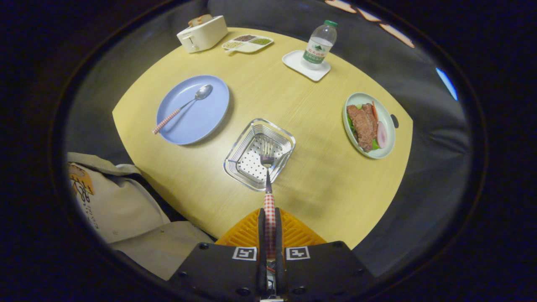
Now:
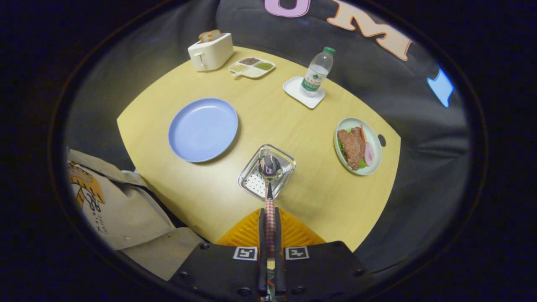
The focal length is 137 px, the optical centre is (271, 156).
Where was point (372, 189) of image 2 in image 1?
[383, 175]
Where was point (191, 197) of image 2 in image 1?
[182, 183]
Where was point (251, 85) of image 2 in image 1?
[246, 60]
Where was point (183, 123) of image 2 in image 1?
[173, 103]
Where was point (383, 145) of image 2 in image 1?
[396, 126]
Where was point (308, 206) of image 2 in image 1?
[312, 191]
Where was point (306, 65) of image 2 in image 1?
[307, 39]
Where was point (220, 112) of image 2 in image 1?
[211, 88]
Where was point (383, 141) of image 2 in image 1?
[396, 123]
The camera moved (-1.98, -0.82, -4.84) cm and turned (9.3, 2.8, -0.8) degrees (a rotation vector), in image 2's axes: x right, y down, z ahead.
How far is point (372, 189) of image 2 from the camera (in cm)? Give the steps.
Same point in image 1: (383, 175)
Lens distortion: too large to triangulate
Estimated depth ≈ 34.3 cm
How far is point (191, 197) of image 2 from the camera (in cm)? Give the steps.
Same point in image 1: (182, 183)
Lens distortion: too large to triangulate
Estimated depth ≈ 29.7 cm
